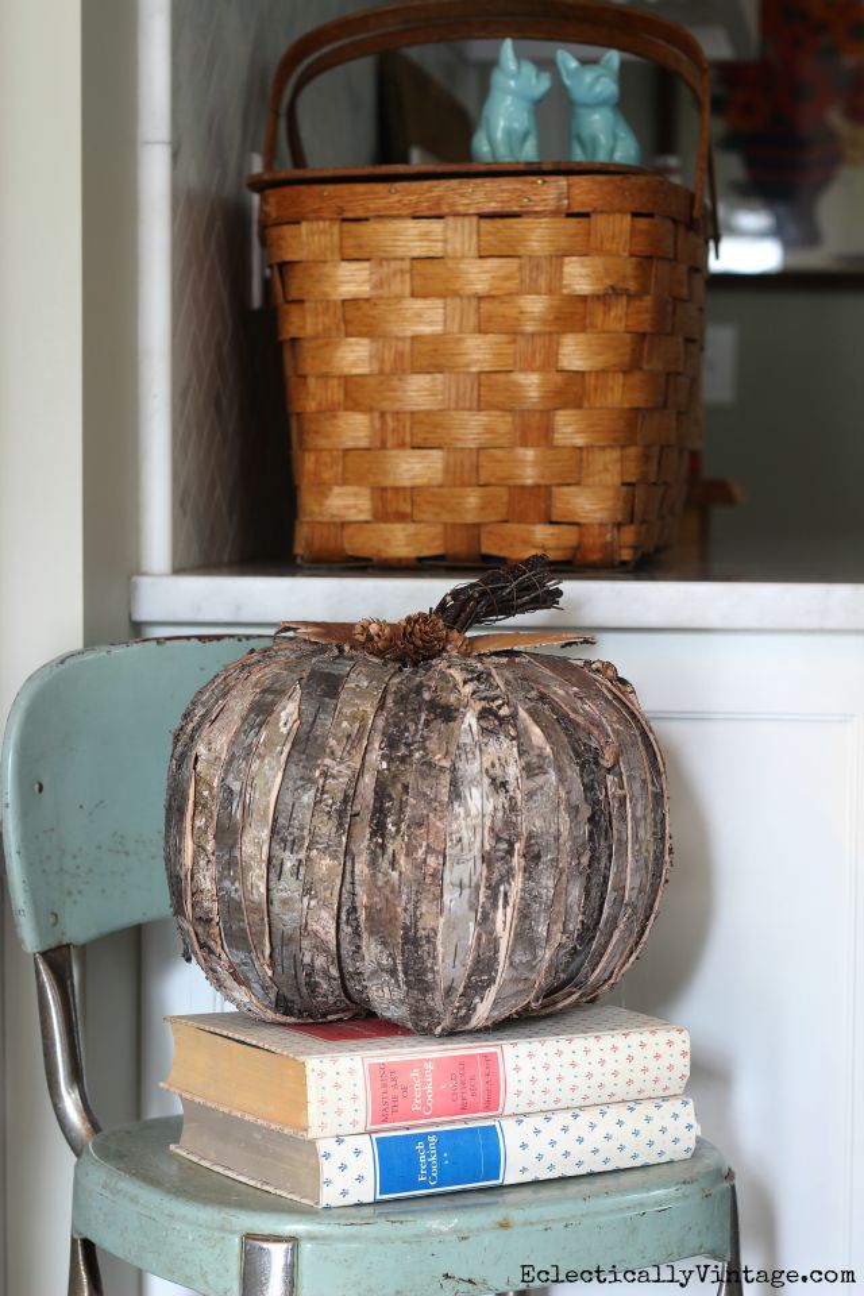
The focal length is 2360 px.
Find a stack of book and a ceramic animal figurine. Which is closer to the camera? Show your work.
Stack of book: at (428, 1103), depth: about 135.5 cm
Ceramic animal figurine: at (510, 111), depth: about 182.9 cm
Compare the depths: 135.5 < 182.9
Closer: stack of book
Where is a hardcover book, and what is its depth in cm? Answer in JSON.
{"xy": [424, 1067], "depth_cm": 135.6}
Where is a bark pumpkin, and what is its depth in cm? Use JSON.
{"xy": [413, 834], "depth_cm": 135.3}
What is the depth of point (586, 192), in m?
1.725
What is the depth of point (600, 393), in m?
1.761
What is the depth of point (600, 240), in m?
1.733
